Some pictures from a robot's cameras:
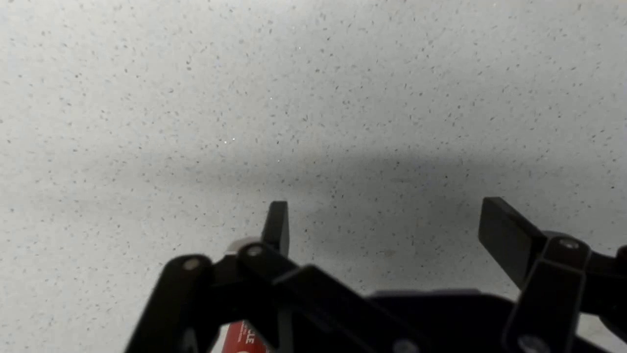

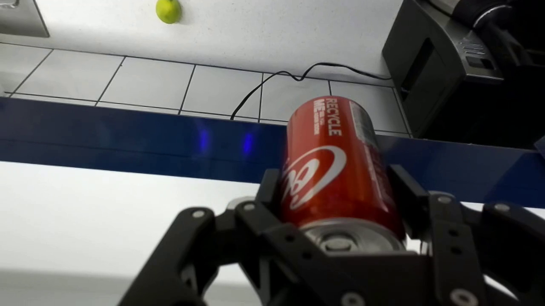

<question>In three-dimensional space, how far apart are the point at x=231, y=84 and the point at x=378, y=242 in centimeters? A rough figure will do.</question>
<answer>81 centimetres.</answer>
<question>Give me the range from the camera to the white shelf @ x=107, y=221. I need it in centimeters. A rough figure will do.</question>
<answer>31 centimetres.</answer>
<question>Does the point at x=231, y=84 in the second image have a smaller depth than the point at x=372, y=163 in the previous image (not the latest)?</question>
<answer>Nope.</answer>
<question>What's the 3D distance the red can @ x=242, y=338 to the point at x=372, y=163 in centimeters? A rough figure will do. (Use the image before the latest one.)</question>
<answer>19 centimetres.</answer>
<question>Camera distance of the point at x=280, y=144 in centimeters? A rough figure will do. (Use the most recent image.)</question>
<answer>29 centimetres.</answer>
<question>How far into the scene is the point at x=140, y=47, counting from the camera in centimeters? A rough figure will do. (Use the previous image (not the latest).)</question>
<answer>28 centimetres.</answer>
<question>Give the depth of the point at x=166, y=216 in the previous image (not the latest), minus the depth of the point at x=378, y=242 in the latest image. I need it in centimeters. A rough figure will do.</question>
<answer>19 centimetres.</answer>
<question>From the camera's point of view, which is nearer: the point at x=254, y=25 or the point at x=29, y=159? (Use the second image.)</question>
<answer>The point at x=29, y=159.</answer>
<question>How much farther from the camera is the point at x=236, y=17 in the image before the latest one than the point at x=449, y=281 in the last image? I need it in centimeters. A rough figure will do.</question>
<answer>20 centimetres.</answer>
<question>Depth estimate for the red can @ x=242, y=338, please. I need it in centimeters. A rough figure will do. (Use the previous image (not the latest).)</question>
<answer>31 centimetres.</answer>
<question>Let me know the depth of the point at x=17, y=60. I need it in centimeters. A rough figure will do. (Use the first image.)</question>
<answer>28 centimetres.</answer>
